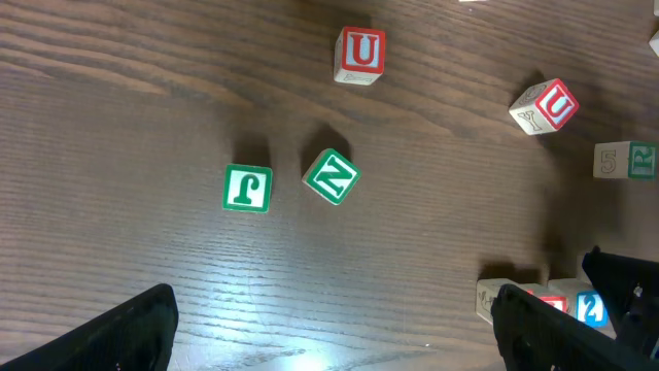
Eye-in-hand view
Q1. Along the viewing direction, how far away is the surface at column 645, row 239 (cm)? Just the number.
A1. 31.1

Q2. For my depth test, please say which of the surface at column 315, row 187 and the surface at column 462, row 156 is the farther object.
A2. surface at column 462, row 156

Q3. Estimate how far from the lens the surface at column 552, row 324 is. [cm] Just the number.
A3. 7.1

